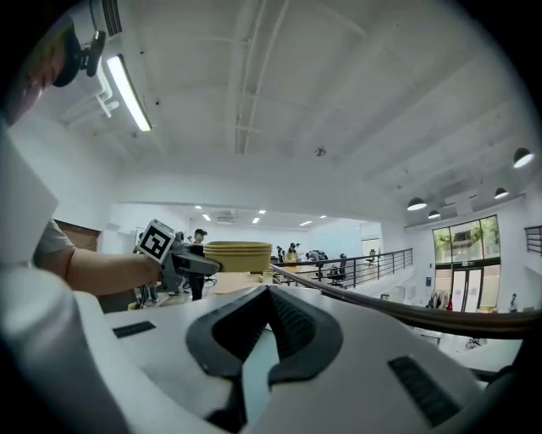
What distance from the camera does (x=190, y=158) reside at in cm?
226.6

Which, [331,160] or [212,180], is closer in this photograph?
[212,180]

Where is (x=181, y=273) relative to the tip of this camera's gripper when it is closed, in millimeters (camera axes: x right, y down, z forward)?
(-195, 61, 137)

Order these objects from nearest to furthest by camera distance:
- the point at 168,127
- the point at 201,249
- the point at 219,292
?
the point at 201,249, the point at 219,292, the point at 168,127

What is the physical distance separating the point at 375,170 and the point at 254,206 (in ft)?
12.54

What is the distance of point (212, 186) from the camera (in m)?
2.32

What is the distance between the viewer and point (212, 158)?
239.9 centimetres

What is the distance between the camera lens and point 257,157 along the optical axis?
2.67 m

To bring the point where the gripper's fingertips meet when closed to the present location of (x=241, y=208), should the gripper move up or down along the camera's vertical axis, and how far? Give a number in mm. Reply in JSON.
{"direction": "up", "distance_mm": 341}

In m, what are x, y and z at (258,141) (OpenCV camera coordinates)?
(-0.274, -1.774, 2.502)

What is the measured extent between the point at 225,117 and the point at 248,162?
1.02m

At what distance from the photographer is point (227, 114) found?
165.2cm

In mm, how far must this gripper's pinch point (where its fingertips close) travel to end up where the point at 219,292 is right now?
1613

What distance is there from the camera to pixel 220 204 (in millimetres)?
2331

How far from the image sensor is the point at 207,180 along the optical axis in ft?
7.58

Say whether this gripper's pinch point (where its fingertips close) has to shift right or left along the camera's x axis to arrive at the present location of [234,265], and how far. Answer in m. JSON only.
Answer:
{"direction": "left", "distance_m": 0.080}

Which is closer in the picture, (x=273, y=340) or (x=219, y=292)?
(x=273, y=340)

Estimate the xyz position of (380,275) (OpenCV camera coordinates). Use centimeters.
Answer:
(388.3, 189.1, 353.1)

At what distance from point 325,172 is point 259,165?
5.935 feet

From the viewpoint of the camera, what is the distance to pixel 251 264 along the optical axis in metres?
0.30

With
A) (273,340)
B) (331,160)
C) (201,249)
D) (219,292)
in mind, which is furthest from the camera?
(331,160)

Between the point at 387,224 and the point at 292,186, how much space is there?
453.1 centimetres

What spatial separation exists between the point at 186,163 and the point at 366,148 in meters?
4.15

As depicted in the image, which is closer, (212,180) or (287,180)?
(212,180)

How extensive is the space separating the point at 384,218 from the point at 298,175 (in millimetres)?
3788

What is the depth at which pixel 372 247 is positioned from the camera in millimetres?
4449

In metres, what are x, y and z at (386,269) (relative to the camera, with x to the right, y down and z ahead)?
(4.295, 1.763, 3.649)
